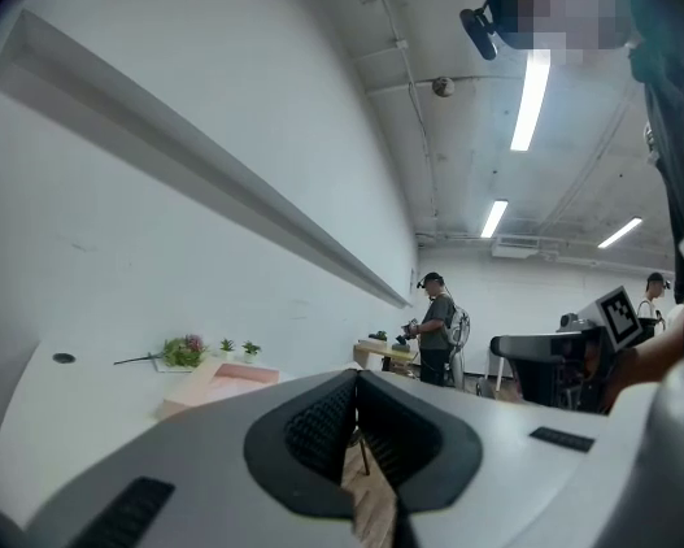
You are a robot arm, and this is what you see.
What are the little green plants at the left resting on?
A white table
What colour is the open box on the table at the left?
The open box is pale pink.
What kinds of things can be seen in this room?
People, plants, a box, tables, ceiling lights, a gripper and a black-and-white square marker
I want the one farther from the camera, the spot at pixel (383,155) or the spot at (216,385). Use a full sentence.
Between the spot at pixel (383,155) and the spot at (216,385), the one lying at greater depth is the spot at pixel (383,155).
